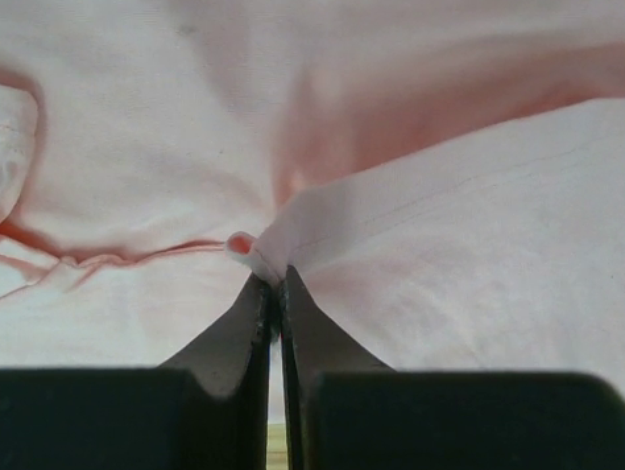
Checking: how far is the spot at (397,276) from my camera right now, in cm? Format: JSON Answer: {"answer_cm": 21.9}
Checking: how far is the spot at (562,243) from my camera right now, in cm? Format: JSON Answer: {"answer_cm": 20.8}
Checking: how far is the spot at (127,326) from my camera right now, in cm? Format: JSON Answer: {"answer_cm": 23.4}
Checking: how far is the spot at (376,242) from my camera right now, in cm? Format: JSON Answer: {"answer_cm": 20.8}
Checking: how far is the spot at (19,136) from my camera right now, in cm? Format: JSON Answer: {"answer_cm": 18.1}
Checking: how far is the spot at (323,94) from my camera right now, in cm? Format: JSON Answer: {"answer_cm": 17.7}
